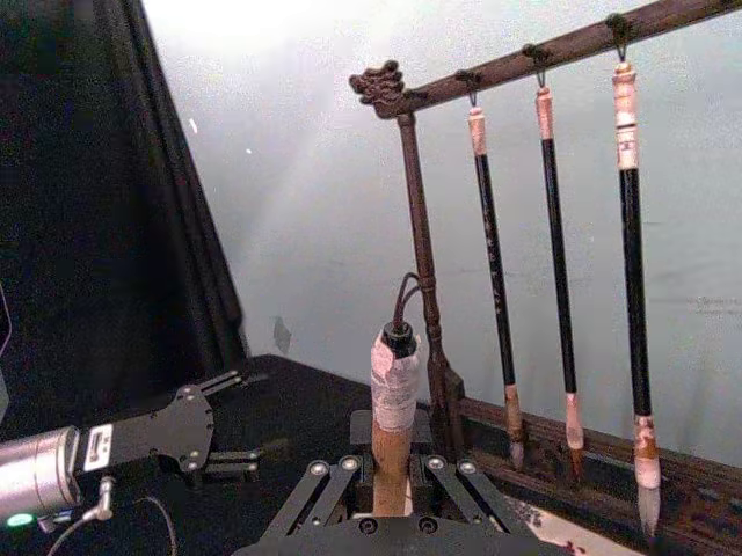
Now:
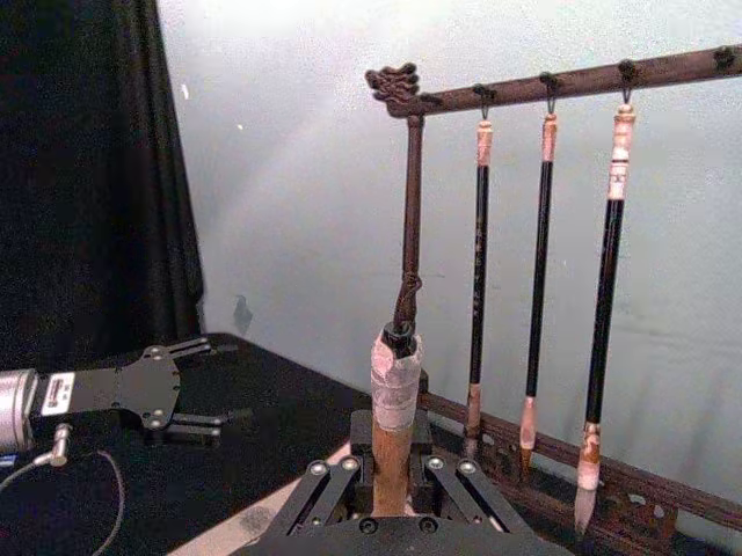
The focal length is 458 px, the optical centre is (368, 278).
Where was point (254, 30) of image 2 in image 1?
[247, 55]
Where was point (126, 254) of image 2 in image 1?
[164, 292]
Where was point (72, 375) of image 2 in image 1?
[110, 427]
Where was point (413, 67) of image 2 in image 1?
[395, 64]
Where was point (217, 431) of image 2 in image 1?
[254, 466]
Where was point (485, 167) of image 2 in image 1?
[482, 156]
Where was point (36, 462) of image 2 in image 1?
[85, 518]
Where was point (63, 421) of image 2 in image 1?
[105, 474]
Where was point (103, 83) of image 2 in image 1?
[118, 133]
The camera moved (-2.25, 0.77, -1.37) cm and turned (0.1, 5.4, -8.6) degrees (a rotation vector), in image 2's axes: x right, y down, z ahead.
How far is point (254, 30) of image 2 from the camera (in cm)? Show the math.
In image 1: (247, 55)
Lens distortion: small
Without the rotation = (247, 55) rotated by (-0.1, -5.4, 8.6) degrees = (236, 31)
Shift in x = 236 - 254 = -18 px
Pixels from centre = 236 - 368 = -132 px
Depth = (focal length · move right - pixels from centre · move ahead) / shift = (458 · (-2.25) - (-132) · (-1.37)) / (-18) = (-1030.5 - 180.84) / (-18) = -1211.34 / (-18) = 67.3 cm
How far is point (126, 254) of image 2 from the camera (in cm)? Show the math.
In image 1: (164, 292)
Lens distortion: small
Without the rotation = (164, 292) rotated by (-0.1, -5.4, 8.6) degrees = (110, 258)
Shift in x = 110 - 126 = -16 px
Pixels from centre = 110 - 368 = -258 px
Depth = (focal length · move right - pixels from centre · move ahead) / shift = (458 · (-2.25) - (-258) · (-1.37)) / (-16) = (-1030.5 - 353.46) / (-16) = -1383.96 / (-16) = 86.5 cm
